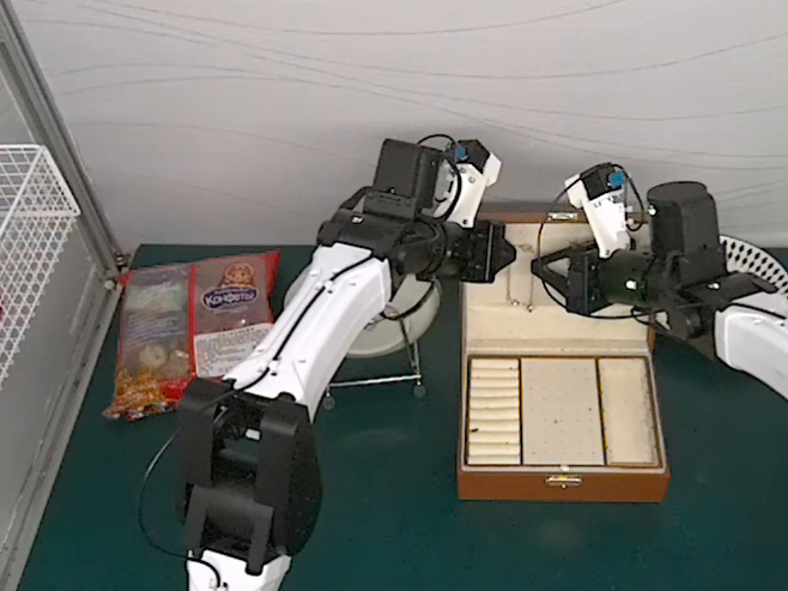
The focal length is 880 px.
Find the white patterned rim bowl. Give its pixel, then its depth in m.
(739, 257), 1.201 m
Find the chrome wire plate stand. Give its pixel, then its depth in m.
(416, 378), 1.068 m
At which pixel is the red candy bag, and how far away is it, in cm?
(181, 324), 109.5 cm
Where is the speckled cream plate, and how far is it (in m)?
(408, 309), 0.904 m
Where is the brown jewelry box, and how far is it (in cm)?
(561, 405), 99.9 cm
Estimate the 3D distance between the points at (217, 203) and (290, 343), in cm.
59.6
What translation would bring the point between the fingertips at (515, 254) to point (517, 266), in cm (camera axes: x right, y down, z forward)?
0.3, 1.3, 0.8
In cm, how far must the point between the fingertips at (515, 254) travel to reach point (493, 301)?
7.1
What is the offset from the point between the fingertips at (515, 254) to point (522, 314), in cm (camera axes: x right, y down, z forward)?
1.0, 6.7, 5.0
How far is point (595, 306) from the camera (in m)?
0.902
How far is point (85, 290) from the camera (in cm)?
122.7
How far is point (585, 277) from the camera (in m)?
0.878
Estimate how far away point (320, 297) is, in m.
0.697
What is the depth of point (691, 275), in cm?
81.8
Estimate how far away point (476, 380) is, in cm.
102.8
